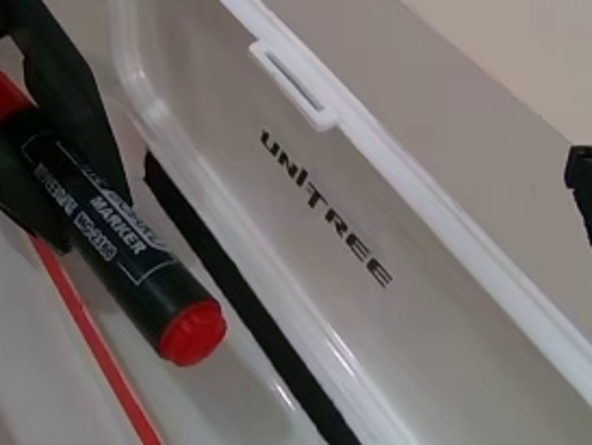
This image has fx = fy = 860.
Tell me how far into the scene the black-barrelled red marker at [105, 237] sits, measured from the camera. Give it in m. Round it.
0.21 metres
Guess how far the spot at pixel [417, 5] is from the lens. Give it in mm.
430 millimetres
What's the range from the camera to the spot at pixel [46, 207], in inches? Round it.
9 inches
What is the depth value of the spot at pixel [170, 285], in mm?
208 millimetres
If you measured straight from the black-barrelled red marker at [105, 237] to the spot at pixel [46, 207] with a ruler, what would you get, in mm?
22 millimetres
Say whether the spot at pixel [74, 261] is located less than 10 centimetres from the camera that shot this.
no
